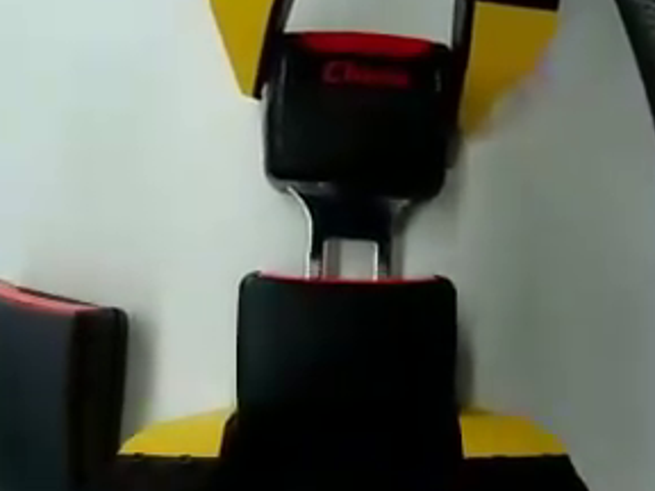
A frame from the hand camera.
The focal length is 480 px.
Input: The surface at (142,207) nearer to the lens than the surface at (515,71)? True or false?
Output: false
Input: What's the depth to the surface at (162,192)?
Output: 14.3 cm
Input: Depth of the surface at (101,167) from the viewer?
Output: 14.5 cm
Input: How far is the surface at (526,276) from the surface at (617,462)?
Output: 7.4 cm
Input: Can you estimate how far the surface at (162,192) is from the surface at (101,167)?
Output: 2.5 cm
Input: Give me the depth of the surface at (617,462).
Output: 12.7 cm
